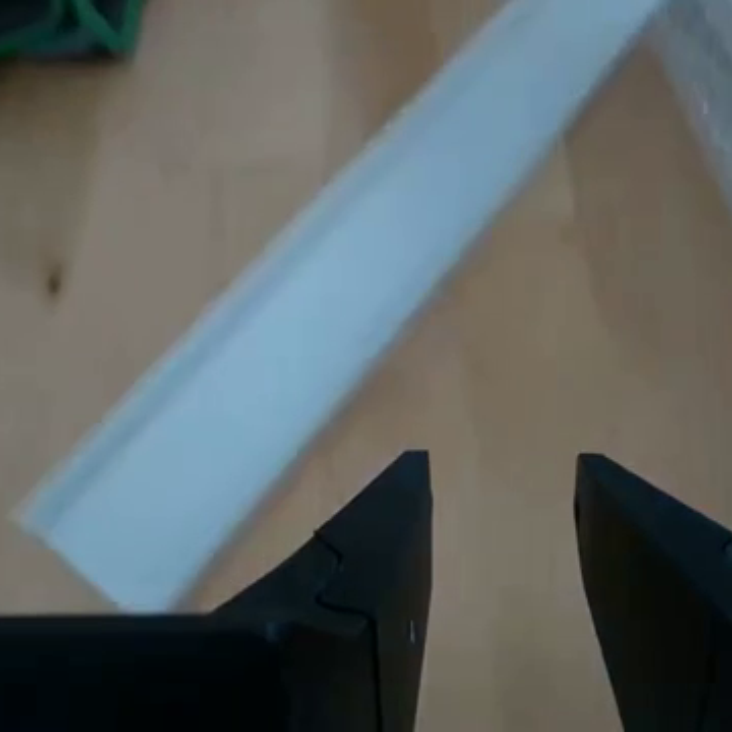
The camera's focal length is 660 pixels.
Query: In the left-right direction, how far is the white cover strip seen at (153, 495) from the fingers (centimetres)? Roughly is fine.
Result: Approximately 9 cm to the left.
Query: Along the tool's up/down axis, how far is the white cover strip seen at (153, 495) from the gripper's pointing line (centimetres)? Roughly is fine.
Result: Around 4 cm down, I think.
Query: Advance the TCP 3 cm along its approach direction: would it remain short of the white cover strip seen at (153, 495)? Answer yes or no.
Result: Yes
